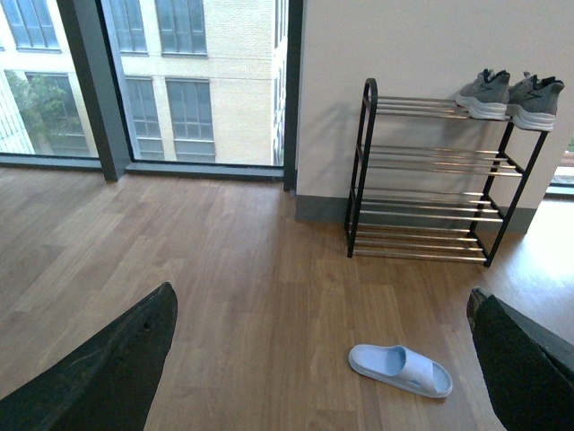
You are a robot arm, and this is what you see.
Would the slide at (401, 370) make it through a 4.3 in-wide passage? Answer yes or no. yes
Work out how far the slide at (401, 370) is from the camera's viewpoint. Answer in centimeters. 74.7
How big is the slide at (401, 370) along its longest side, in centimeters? 21.6
